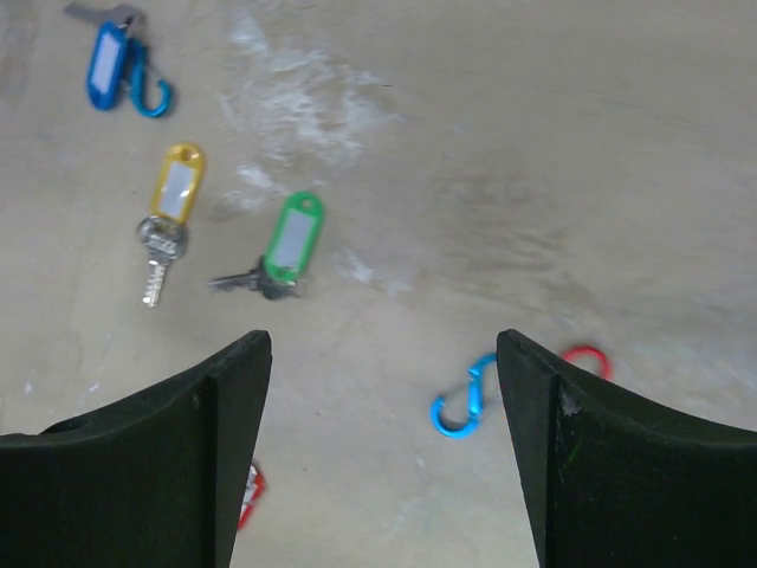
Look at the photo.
From where the picture was taken, the glossy blue clip at pixel (477, 369) is about 0.23 meters away.
From where the picture was taken, the blue-tagged key at pixel (109, 53) is about 0.25 meters away.
The longest side of the yellow key at pixel (182, 170) is approximately 0.04 meters.
